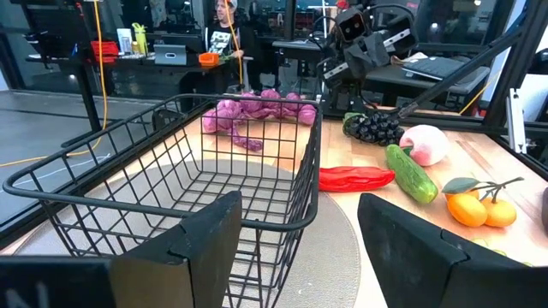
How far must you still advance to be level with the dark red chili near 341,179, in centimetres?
Around 29.6 centimetres.
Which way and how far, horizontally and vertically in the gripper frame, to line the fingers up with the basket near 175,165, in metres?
Left by 0.184 metres / down by 0.123 metres.
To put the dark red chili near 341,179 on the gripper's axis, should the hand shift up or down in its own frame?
Down.
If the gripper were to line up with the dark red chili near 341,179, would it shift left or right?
Right.
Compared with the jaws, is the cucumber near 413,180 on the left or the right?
Right.
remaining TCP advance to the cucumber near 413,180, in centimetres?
Around 29.1 centimetres.
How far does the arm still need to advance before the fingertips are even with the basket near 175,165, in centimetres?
Around 34.3 centimetres.
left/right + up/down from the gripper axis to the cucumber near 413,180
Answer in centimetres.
Right by 20.1 centimetres / down by 12.7 centimetres.
